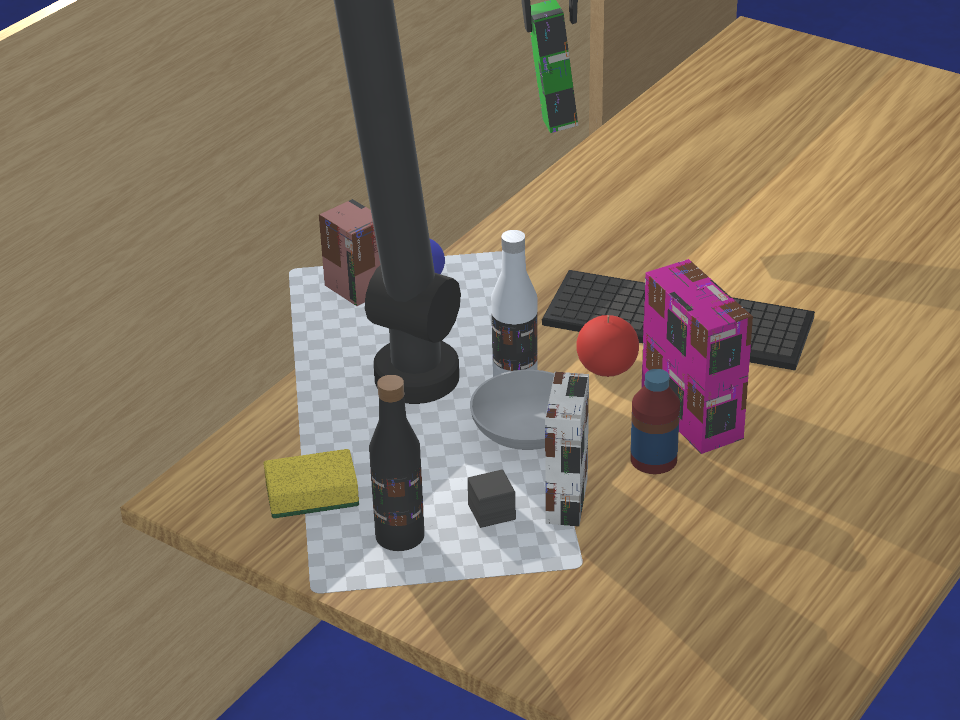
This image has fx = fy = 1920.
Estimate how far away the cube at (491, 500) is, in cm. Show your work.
Real span ≈ 6.3 cm
Opposite edges: (485, 473), (497, 523)
Apparent span = √((497 - 485)² + (523 - 473)²) = 51 px
Depth = focal length · real span / apparent span = 1920 · 6.3 / 51 = 237.2 cm
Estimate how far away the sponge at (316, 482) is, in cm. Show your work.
Real span ≈ 10.9 cm
Opposite edges: (267, 489), (355, 477)
Apparent span = √((355 - 267)² + (489 - 477)²) = 89 px
Depth = focal length · real span / apparent span = 1920 · 10.9 / 89 = 235.1 cm
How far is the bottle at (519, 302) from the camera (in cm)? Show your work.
Real span ≈ 5.8 cm
Opposite edges: (491, 303), (536, 302)
Apparent span = √((536 - 491)² + (303 - 302)²) = 45 px
Depth = focal length · real span / apparent span = 1920 · 5.8 / 45 = 247.5 cm
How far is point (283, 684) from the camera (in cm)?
342.1
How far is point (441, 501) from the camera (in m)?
2.38
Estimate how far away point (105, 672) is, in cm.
303.5
